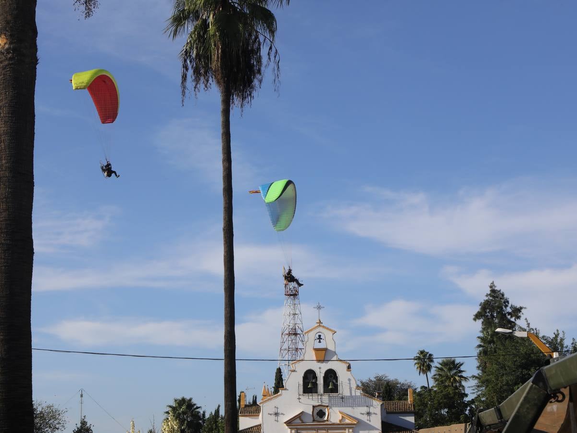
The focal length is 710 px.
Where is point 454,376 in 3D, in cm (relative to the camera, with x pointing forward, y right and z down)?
(7270, 1705, 1651)

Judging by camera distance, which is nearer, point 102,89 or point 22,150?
point 22,150

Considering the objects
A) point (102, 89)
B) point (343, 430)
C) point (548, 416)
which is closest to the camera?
point (548, 416)

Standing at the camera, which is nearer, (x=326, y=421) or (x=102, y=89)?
(x=102, y=89)

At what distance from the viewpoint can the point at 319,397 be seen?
56980mm

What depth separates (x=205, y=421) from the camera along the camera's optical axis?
79900mm

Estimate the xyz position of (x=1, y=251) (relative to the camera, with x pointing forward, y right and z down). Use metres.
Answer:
(7.43, -3.03, 0.37)

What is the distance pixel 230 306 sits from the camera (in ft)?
54.2

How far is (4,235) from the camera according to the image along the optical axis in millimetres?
7480

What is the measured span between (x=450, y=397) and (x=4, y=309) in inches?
2411

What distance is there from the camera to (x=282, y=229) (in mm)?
41093

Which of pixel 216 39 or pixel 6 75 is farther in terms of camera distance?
pixel 216 39

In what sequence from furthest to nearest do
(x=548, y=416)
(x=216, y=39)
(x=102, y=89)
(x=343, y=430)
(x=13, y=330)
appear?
(x=343, y=430)
(x=102, y=89)
(x=216, y=39)
(x=13, y=330)
(x=548, y=416)

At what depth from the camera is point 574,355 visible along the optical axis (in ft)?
12.6

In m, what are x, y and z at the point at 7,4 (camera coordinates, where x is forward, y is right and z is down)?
(8.24, -3.28, -2.48)

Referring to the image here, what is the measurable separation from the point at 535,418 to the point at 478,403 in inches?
2543

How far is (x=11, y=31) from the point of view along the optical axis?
816 centimetres

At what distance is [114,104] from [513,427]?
21690 millimetres

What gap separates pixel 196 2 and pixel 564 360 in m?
16.4

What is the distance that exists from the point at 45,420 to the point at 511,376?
4449cm

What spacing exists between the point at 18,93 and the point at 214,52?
10950mm

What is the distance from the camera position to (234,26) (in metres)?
18.3

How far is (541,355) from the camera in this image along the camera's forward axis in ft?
194
